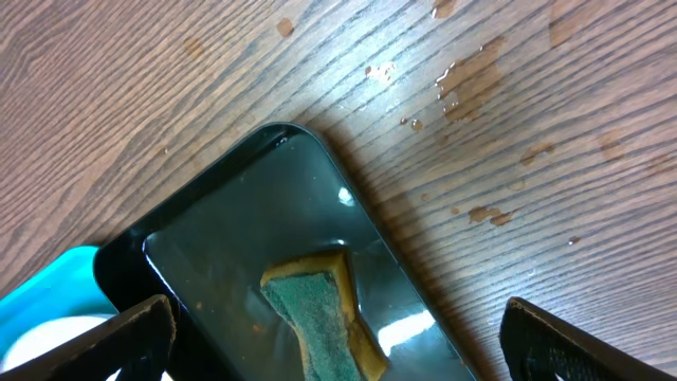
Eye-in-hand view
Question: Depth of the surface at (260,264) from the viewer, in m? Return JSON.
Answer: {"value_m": 0.241}

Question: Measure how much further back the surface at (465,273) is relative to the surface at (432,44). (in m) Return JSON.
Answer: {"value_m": 0.032}

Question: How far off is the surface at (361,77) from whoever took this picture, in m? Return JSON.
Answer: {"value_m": 0.194}

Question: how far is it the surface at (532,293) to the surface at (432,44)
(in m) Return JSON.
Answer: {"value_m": 0.159}

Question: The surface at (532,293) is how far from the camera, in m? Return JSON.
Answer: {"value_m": 0.208}

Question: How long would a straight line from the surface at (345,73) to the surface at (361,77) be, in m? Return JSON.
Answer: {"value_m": 0.009}

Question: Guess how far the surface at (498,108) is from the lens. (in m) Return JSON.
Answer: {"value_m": 0.183}

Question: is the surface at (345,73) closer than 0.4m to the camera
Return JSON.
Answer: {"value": true}

